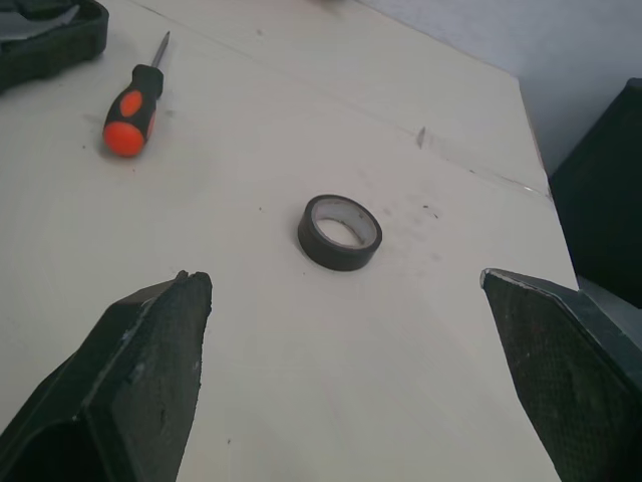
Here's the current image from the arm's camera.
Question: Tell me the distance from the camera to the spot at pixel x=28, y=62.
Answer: Roughly 239 mm

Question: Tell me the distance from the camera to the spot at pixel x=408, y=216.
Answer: Roughly 284 mm

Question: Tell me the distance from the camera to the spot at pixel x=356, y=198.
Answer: Roughly 279 mm

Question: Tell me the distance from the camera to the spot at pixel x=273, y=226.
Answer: Roughly 232 mm

